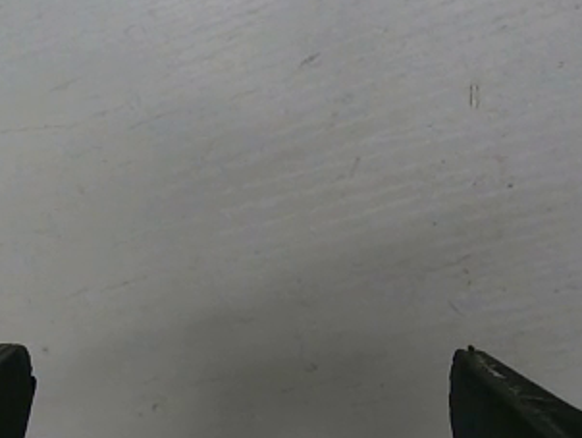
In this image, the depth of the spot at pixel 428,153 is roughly 23.0 cm.
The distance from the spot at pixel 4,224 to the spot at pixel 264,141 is 8.8 cm.
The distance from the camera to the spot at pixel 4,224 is 24.0 cm.
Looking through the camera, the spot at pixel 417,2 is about 22.1 cm away.
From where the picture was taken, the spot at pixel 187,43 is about 22.5 cm away.
